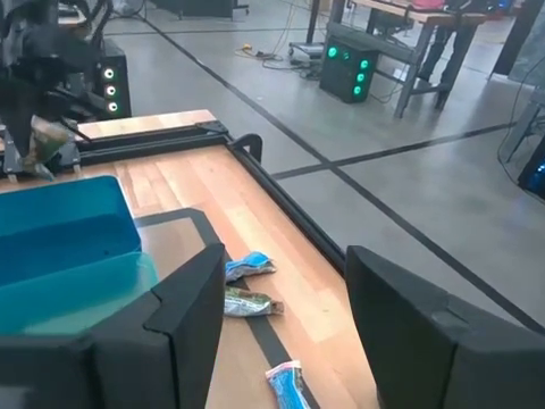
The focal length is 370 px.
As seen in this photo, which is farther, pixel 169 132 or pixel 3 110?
pixel 169 132

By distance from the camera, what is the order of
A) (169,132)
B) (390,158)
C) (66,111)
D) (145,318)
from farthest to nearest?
1. (390,158)
2. (169,132)
3. (66,111)
4. (145,318)

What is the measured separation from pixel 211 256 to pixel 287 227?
20.75 inches

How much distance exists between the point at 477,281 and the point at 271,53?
3.859 metres

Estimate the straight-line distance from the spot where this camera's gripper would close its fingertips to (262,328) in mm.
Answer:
370

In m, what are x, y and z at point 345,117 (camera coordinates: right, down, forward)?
(0.681, -0.816, 3.443)

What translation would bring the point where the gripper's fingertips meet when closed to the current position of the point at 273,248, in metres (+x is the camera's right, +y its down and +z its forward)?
(-0.004, 0.051, 0.464)

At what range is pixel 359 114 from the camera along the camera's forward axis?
11.663 feet

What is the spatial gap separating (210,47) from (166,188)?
15.766 feet

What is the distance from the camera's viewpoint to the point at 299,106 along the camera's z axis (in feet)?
11.627

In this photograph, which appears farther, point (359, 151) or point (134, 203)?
point (359, 151)

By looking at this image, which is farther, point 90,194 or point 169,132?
point 169,132

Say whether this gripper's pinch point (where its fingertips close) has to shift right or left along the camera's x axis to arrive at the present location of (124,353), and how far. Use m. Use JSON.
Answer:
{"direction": "left", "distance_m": 0.022}

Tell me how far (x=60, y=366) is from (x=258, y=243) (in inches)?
21.62

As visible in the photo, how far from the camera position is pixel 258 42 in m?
5.199

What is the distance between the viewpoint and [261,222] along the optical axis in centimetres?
62.2

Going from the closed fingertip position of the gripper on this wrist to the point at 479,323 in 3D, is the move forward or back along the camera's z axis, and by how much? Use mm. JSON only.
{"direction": "back", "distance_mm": 46}

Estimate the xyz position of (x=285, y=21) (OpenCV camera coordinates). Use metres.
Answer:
(0.205, -2.959, 5.823)

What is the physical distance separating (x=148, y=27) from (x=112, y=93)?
343.1cm

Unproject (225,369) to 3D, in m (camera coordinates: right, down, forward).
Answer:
(-0.053, 0.185, 0.404)

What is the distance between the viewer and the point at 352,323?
1.575 ft

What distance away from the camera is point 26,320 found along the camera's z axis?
16.09 inches

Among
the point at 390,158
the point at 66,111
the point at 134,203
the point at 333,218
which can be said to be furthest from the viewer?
the point at 390,158

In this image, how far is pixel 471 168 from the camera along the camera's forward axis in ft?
9.562

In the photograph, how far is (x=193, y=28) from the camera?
17.842 feet

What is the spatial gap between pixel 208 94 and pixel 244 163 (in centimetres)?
298.6

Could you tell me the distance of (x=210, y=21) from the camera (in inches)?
229.10
